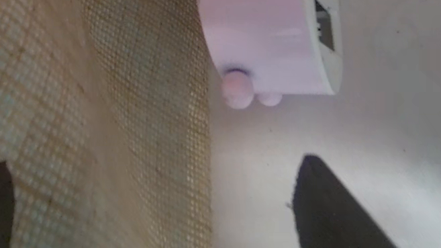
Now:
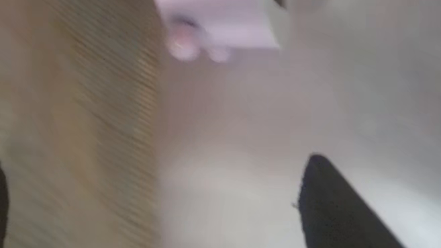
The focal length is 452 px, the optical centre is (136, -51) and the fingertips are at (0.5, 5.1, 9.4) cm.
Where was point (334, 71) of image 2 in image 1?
[388, 113]
